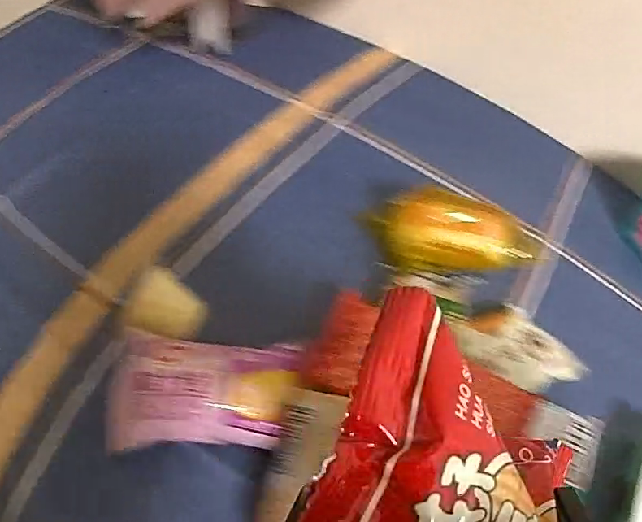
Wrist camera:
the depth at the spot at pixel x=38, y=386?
~244 mm
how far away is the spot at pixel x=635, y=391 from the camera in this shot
~295 mm
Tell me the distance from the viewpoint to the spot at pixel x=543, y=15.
~401 mm
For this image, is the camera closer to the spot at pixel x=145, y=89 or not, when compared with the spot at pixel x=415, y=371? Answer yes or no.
No
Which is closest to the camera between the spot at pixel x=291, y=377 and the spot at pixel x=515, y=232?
The spot at pixel x=291, y=377
